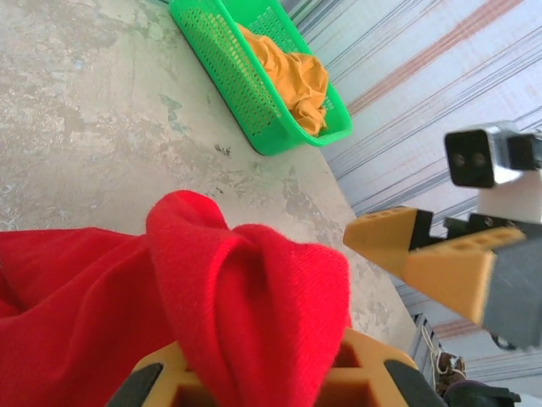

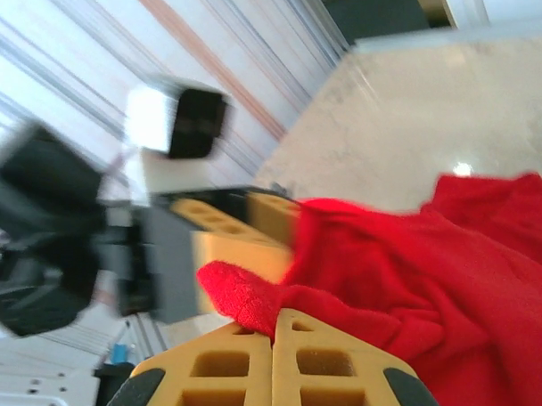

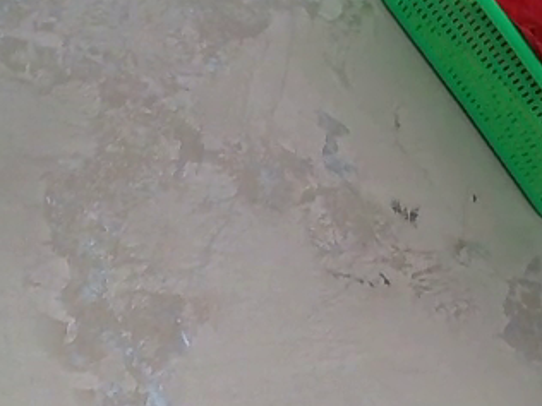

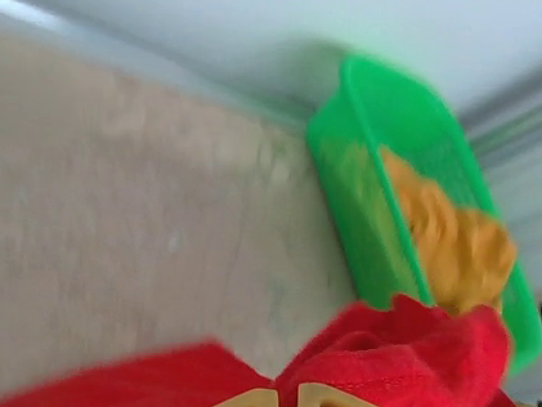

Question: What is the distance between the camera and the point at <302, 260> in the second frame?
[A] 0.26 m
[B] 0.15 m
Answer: B

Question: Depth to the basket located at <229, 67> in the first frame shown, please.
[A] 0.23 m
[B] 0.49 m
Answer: B

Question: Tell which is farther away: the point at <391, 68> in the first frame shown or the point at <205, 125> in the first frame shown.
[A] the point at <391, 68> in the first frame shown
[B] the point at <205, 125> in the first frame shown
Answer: A

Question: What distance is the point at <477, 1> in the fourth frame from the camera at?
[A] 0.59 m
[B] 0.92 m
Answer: A

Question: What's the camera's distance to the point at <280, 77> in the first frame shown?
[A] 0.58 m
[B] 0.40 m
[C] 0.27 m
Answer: A

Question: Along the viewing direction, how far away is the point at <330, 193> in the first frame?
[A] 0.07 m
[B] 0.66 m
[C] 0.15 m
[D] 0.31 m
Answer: B

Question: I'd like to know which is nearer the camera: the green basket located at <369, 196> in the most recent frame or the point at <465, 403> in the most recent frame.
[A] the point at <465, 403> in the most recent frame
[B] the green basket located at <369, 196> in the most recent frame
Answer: A

